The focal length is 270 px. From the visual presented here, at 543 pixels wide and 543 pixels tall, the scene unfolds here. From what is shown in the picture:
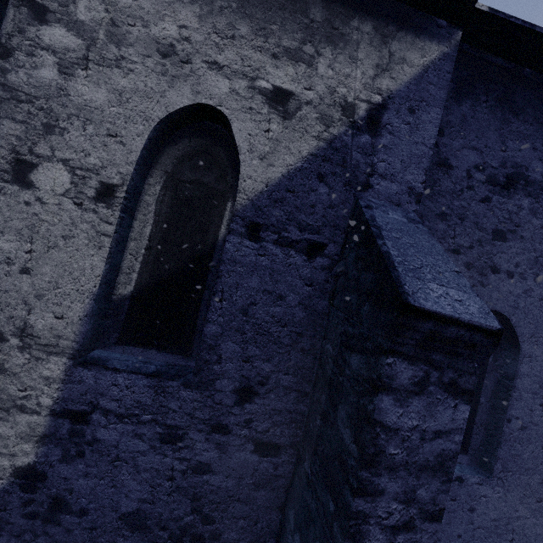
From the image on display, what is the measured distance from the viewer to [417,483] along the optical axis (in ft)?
5.59

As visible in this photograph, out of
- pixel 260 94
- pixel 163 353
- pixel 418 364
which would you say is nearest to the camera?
pixel 418 364

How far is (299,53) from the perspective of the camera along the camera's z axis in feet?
9.20

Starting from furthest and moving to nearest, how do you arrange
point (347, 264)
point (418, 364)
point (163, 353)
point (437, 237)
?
1. point (437, 237)
2. point (163, 353)
3. point (347, 264)
4. point (418, 364)

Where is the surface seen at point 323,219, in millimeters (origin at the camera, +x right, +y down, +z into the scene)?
(544, -544, 2830)

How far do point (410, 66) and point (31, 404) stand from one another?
200 inches

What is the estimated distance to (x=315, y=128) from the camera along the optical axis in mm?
2822

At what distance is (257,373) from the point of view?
2.74 metres

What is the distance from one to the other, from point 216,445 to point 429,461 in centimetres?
190

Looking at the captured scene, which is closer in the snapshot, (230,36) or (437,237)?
(230,36)

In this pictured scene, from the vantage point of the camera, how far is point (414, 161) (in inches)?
116

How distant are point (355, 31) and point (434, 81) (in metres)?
1.02

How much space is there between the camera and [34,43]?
2502mm

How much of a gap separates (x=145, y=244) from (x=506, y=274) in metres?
4.43

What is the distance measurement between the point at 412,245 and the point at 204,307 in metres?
2.15

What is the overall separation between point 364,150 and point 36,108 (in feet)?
10.4

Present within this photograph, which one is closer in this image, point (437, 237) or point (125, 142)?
point (125, 142)

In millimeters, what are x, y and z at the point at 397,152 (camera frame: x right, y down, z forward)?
(1360, -1287, 2932)

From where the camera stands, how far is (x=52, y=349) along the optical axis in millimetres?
2512

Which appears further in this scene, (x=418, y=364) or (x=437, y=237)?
(x=437, y=237)

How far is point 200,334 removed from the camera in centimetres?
302

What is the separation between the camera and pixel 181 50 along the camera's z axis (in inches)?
105

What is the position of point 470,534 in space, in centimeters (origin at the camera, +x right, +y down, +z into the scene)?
(253, 334, 345)
